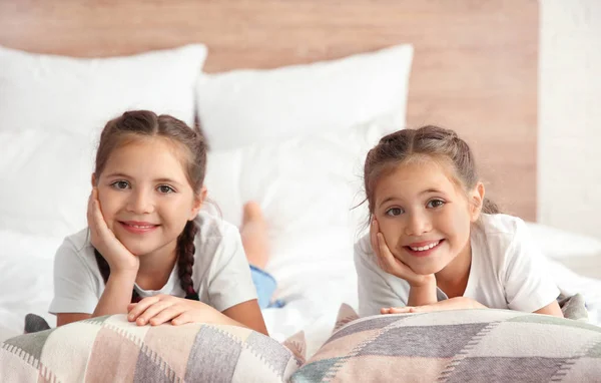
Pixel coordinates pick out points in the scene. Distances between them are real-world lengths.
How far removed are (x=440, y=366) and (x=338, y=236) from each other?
3.90 ft

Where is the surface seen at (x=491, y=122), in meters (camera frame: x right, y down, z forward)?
(0.69, -0.25, 2.81)

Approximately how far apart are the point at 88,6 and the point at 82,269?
1.50 m

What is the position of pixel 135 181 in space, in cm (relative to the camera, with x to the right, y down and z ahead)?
(-30, -2, 140)

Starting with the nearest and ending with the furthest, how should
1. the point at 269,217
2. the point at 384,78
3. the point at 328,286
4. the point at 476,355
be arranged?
the point at 476,355
the point at 328,286
the point at 269,217
the point at 384,78

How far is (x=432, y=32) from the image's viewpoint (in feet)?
9.13

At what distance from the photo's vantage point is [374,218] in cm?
138

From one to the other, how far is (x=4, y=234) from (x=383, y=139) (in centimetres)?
117

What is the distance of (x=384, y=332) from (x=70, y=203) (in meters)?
1.39

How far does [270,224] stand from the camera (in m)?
2.20

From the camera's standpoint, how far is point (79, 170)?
2244mm

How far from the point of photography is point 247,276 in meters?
1.55

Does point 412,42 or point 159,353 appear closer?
point 159,353

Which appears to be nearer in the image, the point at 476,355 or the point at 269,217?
the point at 476,355

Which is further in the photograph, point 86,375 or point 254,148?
point 254,148

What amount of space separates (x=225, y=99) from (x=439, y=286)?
1299mm

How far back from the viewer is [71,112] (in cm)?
247

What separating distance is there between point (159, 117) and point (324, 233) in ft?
2.59

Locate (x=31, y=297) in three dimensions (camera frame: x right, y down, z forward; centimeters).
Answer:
(-61, 24, 175)

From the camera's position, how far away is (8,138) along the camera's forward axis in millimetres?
2314

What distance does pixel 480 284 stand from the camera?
4.75 ft

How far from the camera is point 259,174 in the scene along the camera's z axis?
7.54ft

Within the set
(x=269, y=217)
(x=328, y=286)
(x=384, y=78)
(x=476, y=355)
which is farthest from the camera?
(x=384, y=78)
